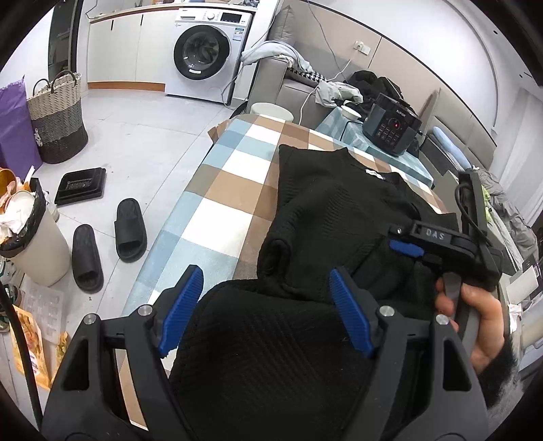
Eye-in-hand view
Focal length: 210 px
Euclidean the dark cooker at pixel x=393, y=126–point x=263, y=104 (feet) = 3.3
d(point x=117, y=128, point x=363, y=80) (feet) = 7.5
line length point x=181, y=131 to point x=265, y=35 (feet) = 3.7
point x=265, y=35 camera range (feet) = 4.4
